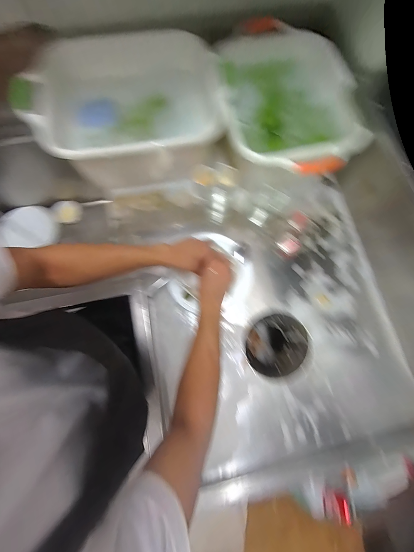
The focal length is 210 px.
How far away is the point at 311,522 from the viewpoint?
48.50 inches

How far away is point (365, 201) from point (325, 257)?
19.3cm

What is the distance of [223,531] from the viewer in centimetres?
109.4

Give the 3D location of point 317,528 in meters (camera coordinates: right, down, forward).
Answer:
(0.632, 1.443, 1.204)

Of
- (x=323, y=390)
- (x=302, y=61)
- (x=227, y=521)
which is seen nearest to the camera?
(x=323, y=390)

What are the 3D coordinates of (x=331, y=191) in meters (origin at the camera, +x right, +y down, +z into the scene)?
(0.375, -0.255, 0.636)

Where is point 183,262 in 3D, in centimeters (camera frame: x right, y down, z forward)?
(-5.1, -3.1, 46.5)

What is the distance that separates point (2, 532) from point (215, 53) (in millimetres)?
933

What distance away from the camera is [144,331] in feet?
1.784

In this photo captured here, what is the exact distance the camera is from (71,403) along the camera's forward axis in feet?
0.724

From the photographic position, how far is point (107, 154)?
1.581 ft

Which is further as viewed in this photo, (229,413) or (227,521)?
(227,521)

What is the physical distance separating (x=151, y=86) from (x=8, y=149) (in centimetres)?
52.6

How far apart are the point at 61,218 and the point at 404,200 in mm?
1248

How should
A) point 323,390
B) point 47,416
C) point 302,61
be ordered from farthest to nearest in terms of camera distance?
point 302,61 → point 323,390 → point 47,416

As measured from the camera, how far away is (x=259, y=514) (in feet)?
4.501

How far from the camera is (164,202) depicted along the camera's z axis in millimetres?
656

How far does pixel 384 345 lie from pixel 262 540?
5.245 feet

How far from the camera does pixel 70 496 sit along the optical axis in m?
0.171

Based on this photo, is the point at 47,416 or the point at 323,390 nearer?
the point at 47,416

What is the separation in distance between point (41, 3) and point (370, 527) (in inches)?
108.82

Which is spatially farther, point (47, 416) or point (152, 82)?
point (152, 82)

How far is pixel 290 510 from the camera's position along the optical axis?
1.327 m
